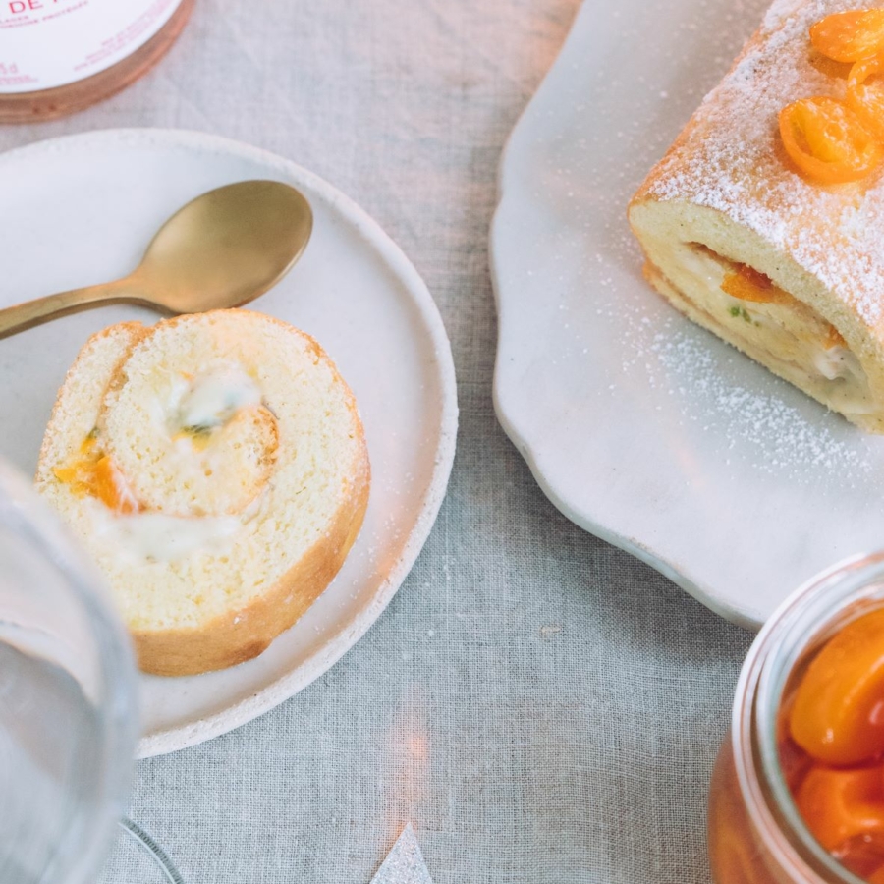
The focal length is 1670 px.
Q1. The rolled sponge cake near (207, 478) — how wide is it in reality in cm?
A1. 9.0

